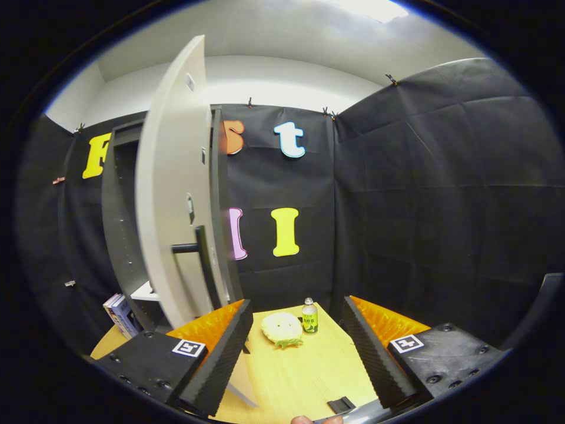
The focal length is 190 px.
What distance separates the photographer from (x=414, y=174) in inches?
25.51

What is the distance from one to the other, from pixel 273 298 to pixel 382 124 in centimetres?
128.1

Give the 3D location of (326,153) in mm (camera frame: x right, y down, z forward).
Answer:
(274, -422, 1145)

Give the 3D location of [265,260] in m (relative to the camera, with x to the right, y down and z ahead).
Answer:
(-0.101, 0.312, 1.052)

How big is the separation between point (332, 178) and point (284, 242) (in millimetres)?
540

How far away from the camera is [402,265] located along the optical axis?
28.04 inches

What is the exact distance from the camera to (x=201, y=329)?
0.090m

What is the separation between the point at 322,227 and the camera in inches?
45.33

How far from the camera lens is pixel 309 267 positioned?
1138 mm

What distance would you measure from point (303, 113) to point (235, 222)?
887mm

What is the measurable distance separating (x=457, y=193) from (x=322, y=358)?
820mm

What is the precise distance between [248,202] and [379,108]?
2.964ft

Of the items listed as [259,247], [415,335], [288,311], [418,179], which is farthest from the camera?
[259,247]

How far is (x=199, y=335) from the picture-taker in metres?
0.083

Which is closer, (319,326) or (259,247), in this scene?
(319,326)

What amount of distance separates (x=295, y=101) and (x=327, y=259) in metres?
1.232

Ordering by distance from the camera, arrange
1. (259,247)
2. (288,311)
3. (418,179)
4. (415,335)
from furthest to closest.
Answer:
(259,247)
(288,311)
(418,179)
(415,335)

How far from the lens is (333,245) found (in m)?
1.181

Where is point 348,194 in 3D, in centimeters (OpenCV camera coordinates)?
(38.2, -11.8, 107.0)

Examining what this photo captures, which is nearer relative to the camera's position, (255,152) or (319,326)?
(319,326)

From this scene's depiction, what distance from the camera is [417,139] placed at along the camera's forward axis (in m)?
0.599

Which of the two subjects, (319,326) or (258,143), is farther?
(258,143)

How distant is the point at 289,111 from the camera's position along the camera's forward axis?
3.500ft
